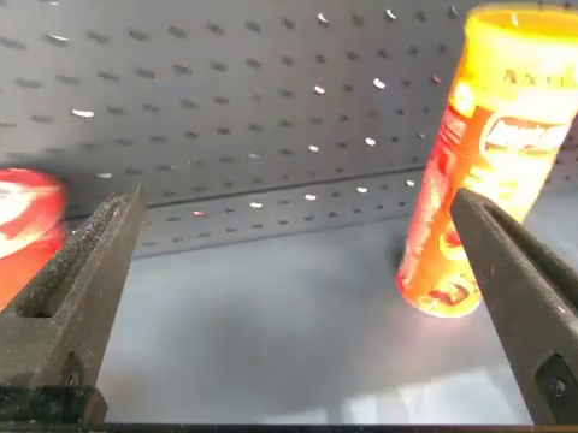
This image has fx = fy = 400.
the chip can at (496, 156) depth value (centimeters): 23
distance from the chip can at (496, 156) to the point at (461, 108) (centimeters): 3
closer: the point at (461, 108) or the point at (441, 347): point at (461, 108)
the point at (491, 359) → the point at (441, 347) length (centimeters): 3
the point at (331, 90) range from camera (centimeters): 31
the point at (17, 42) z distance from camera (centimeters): 24
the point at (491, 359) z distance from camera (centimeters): 28
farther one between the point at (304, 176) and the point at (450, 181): point at (304, 176)
